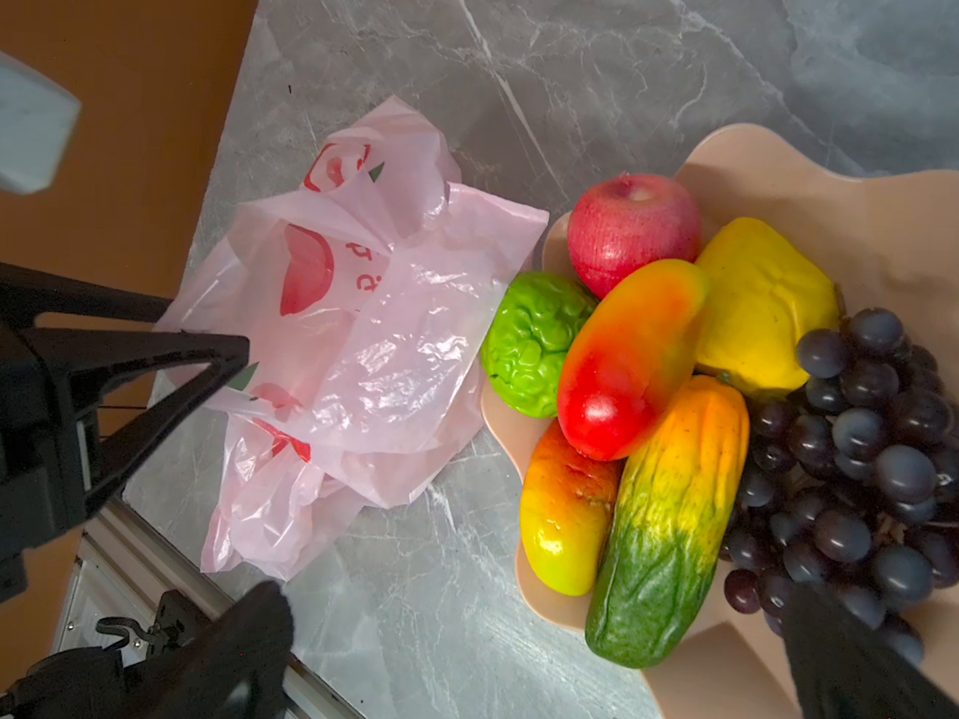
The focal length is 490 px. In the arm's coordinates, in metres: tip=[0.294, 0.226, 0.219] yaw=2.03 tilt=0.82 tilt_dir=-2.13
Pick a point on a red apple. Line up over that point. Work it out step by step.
Red apple: pixel (634, 223)
Spot straight below the gripper: (682, 518)
Offset right in the picture: about -0.009 m
Offset up in the picture: about 0.114 m
Picture right, in the arm's axes = (cos(yaw), sin(yaw)) = (cos(2.03), sin(2.03)) = (-0.443, 0.896)
Picture up, in the arm's axes = (-sin(yaw), cos(yaw)) = (-0.896, -0.443)
Move = offset right * picture right + offset up * picture up = -0.009 * (-0.443, 0.896) + 0.114 * (-0.896, -0.443) = (-0.098, -0.059) m
Goal = tip + move = (0.294, 0.226) + (-0.098, -0.059) = (0.196, 0.167) m
Distance to move = sqrt((-0.098)^2 + (-0.059)^2) = 0.114 m
Lined up to begin with (within 0.02 m)? 0.114 >= 0.02, so no
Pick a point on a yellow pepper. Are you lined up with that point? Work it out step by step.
Yellow pepper: pixel (774, 299)
Spot straight below the gripper: (682, 518)
Offset right in the picture: about 0.041 m
Offset up in the picture: about 0.082 m
Picture right, in the arm's axes = (cos(yaw), sin(yaw)) = (cos(2.03), sin(2.03)) = (-0.443, 0.896)
Picture up, in the arm's axes = (-sin(yaw), cos(yaw)) = (-0.896, -0.443)
Move = offset right * picture right + offset up * picture up = 0.041 * (-0.443, 0.896) + 0.082 * (-0.896, -0.443) = (-0.092, 0.000) m
Goal = tip + move = (0.294, 0.226) + (-0.092, 0.000) = (0.202, 0.226) m
Distance to move = sqrt((-0.092)^2 + 0.000^2) = 0.092 m
Lined up (within 0.02 m)? 0.092 >= 0.02, so no
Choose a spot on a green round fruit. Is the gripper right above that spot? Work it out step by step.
Green round fruit: pixel (547, 305)
Spot straight below the gripper: (682, 518)
Offset right in the picture: about -0.051 m
Offset up in the picture: about 0.084 m
Picture right, in the arm's axes = (cos(yaw), sin(yaw)) = (cos(2.03), sin(2.03)) = (-0.443, 0.896)
Picture up, in the arm's axes = (-sin(yaw), cos(yaw)) = (-0.896, -0.443)
Move = offset right * picture right + offset up * picture up = -0.051 * (-0.443, 0.896) + 0.084 * (-0.896, -0.443) = (-0.053, -0.083) m
Goal = tip + move = (0.294, 0.226) + (-0.053, -0.083) = (0.241, 0.143) m
Distance to move = sqrt((-0.053)^2 + (-0.083)^2) = 0.098 m
Lined up (within 0.02 m)? 0.098 >= 0.02, so no
